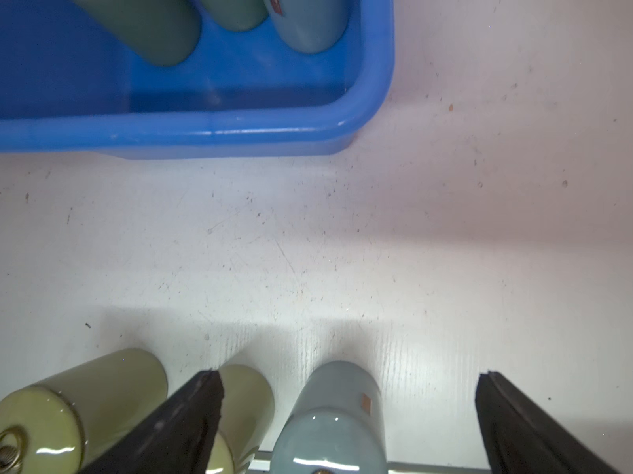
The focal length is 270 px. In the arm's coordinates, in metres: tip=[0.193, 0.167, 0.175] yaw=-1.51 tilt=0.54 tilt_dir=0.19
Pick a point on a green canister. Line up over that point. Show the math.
Green canister: pixel (56, 423)
Going straight down, the gripper lands at: (369, 303)
Gap right in the image ≈ -0.210 m
Gap up in the image ≈ -0.064 m
Image right, in the arm's axes = (cos(yaw), sin(yaw)) = (cos(-1.51), sin(-1.51)) = (0.061, -0.998)
Image up, in the arm's axes = (-sin(yaw), cos(yaw)) = (0.998, 0.061)
Move = gap right × image right + gap up × image up = -0.210 × (0.061, -0.998) + (-0.064) × (0.998, 0.061) = (-0.077, 0.206) m
Goal = tip + move = (0.193, 0.167) + (-0.077, 0.206) = (0.116, 0.373) m
Distance to move = √((-0.077)² + 0.206²) = 0.220 m
Lined up before the move (within 0.02 m)? 0.220 ≥ 0.02, so no
